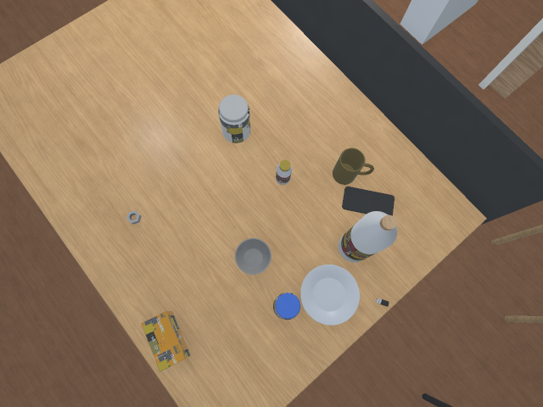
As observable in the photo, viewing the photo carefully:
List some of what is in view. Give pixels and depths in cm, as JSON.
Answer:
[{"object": "plate", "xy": [330, 294], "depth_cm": 105.0}, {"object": "phone", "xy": [367, 201], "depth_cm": 112.2}, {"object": "bowl", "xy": [253, 256], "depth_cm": 107.2}, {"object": "mug", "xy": [351, 163], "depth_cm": 113.8}]

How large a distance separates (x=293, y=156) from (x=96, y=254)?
627 mm

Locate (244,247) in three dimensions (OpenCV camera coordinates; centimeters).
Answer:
(-7.4, 12.1, 106.8)

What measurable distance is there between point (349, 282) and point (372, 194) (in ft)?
0.879

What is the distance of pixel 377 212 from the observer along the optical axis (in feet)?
2.853

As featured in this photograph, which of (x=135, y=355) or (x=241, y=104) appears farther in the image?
(x=135, y=355)

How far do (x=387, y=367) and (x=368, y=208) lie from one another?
1.070 metres

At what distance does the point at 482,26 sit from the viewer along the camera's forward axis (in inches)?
93.58

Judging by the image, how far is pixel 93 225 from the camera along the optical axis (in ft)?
3.560

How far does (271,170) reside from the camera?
1148 millimetres

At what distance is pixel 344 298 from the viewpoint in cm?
104.8

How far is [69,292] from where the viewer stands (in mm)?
1865

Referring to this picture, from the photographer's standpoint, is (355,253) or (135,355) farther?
(135,355)

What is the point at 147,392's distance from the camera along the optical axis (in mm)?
1757

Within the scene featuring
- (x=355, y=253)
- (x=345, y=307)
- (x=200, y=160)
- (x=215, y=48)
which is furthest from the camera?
(x=215, y=48)

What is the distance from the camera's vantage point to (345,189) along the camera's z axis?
3.708ft

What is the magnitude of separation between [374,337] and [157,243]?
124.7cm

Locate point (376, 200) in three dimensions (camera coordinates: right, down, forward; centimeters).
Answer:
(30.6, -0.9, 112.4)
